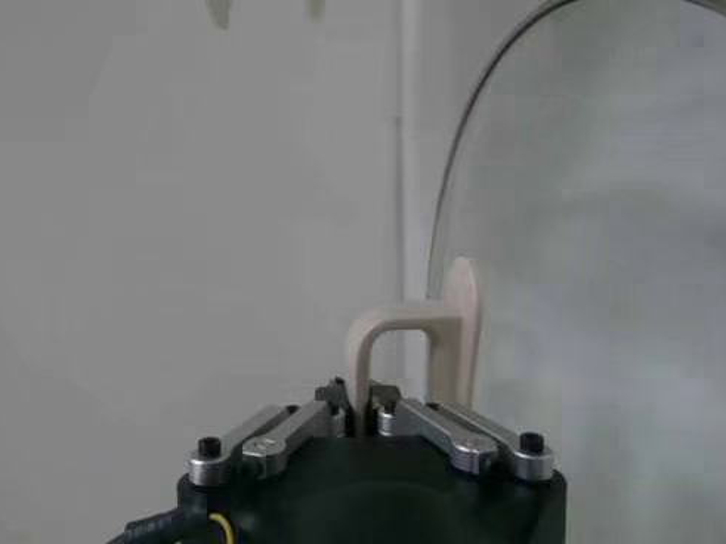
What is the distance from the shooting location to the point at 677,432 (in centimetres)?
21.0

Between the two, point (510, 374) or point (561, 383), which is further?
point (510, 374)

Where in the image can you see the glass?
(621, 265)

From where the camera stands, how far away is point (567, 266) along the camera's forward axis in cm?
27.8

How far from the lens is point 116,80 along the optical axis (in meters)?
0.52

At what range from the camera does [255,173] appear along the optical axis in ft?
1.87

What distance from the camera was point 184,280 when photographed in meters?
0.58

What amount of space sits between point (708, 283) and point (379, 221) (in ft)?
1.42

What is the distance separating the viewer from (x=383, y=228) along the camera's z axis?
2.002 feet

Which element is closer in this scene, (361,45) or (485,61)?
(485,61)

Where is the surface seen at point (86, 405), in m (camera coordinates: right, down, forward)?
(-0.349, 0.169, 0.585)

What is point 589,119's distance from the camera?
25.5 cm

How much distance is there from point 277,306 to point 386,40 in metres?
0.34

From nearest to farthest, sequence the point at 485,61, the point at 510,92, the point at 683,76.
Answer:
the point at 683,76
the point at 510,92
the point at 485,61

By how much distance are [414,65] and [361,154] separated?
0.12m

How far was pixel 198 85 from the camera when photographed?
1.771ft

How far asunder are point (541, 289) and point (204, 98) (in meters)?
0.43

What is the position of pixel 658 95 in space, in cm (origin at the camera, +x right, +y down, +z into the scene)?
(12.3, -7.4, 21.1)
